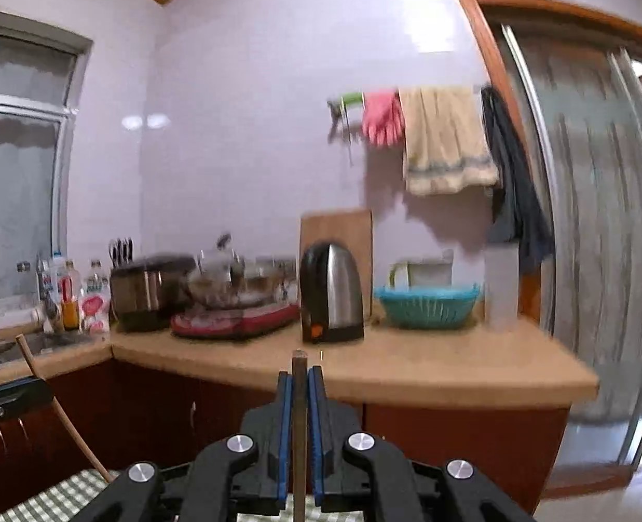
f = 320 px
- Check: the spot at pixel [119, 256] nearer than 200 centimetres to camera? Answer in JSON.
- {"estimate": true}
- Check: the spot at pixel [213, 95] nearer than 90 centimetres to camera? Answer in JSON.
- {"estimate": false}
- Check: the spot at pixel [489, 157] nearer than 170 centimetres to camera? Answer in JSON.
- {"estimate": true}
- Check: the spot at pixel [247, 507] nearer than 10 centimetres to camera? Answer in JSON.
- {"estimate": true}
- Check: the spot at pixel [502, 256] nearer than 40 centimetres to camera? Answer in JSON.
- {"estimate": false}
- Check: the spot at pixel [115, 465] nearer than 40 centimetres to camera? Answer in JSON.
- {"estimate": false}
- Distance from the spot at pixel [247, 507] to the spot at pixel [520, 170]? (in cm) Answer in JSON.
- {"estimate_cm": 101.7}
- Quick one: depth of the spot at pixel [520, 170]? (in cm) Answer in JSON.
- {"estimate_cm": 79.2}
